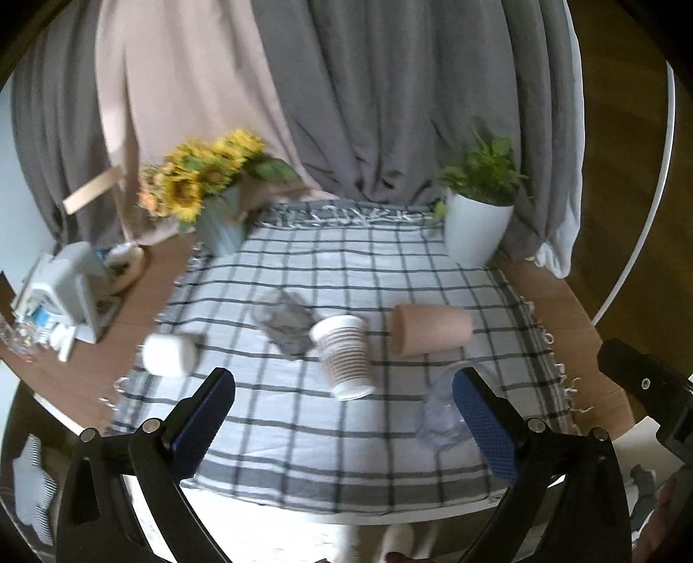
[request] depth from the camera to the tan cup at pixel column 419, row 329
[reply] 32.7cm.
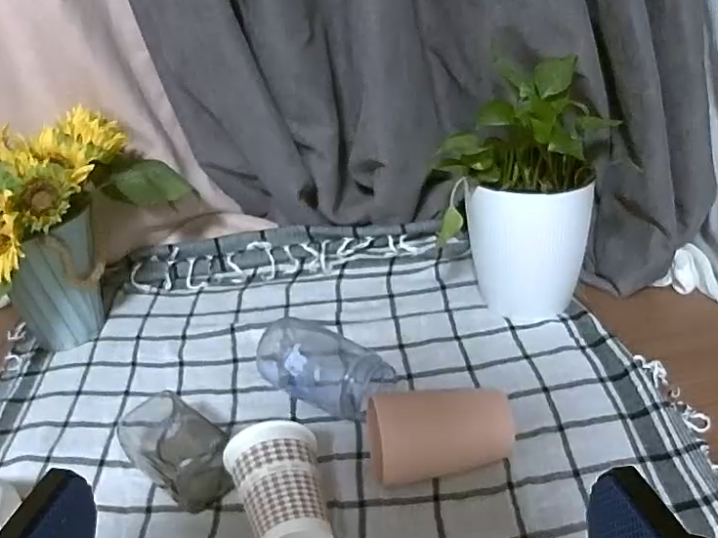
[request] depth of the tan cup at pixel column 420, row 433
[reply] 42.8cm.
